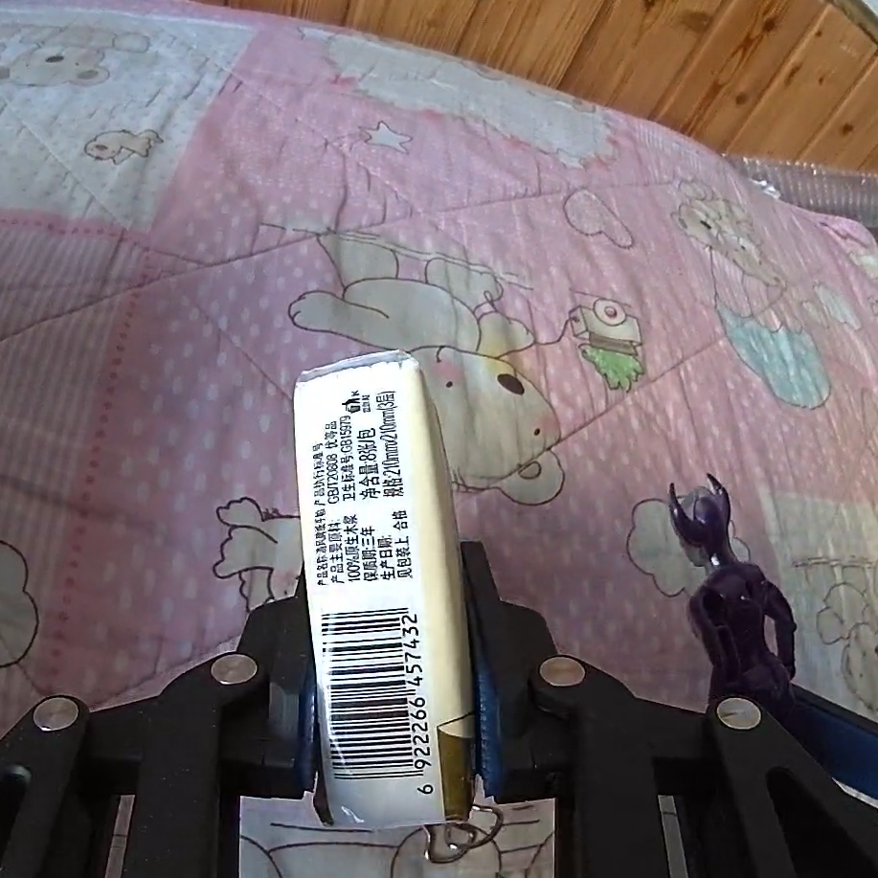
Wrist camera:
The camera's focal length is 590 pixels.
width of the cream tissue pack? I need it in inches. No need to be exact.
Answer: approx. 1 inch
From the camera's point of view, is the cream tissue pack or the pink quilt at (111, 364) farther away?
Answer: the pink quilt
